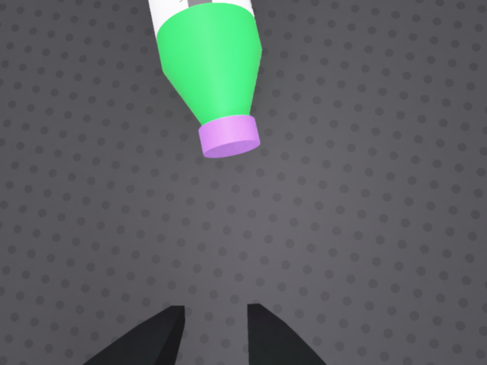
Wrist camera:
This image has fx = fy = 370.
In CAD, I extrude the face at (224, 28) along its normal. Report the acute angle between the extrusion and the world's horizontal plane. ~68 degrees
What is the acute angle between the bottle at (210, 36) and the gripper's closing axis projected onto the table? ~79 degrees
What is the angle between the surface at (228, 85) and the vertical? ~60 degrees
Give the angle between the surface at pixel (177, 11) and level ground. ~23 degrees
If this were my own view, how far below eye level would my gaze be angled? ~82 degrees
